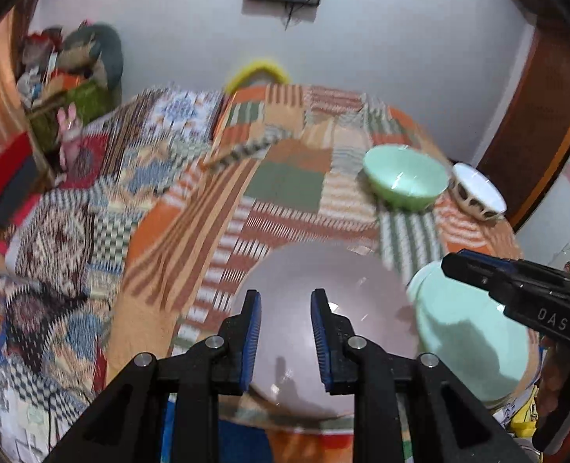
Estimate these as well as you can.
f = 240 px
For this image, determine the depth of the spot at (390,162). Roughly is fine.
38 centimetres
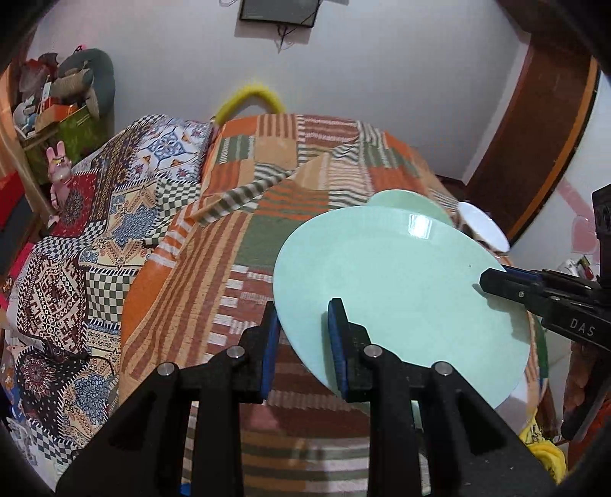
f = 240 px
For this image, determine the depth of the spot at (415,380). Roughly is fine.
6 centimetres
